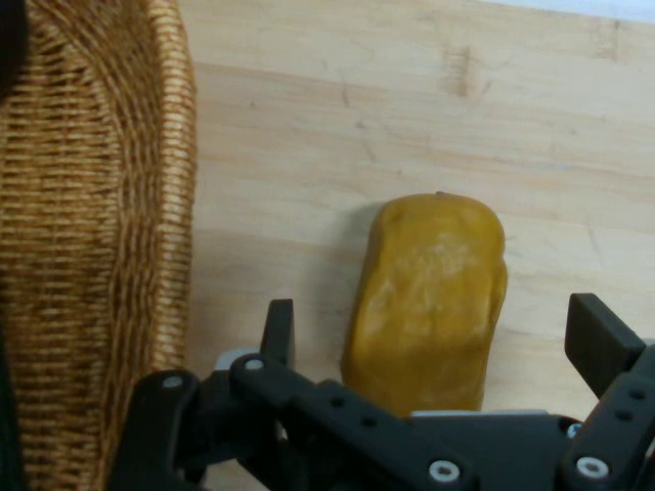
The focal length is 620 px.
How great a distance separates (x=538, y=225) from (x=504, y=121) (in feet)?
0.157

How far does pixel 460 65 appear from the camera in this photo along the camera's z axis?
27.4cm

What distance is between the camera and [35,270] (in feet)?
0.833

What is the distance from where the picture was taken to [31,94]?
0.872 ft

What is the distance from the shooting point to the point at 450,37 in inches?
10.85

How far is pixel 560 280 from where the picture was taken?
10.22 inches

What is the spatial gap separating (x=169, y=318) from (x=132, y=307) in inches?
2.93

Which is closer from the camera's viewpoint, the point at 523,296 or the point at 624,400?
the point at 624,400

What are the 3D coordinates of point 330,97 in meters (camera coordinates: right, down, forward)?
(0.001, -0.065, 0.272)

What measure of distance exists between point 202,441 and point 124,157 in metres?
0.162

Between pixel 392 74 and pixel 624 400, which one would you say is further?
pixel 392 74

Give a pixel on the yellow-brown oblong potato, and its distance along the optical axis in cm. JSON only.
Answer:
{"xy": [430, 297], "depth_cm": 21.0}

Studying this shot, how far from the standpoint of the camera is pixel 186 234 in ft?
0.614

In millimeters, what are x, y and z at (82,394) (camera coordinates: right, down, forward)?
(-97, 59, 247)

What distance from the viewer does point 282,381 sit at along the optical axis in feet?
0.428

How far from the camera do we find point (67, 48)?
267 millimetres

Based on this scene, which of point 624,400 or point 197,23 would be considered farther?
point 197,23

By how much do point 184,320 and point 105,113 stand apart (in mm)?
122
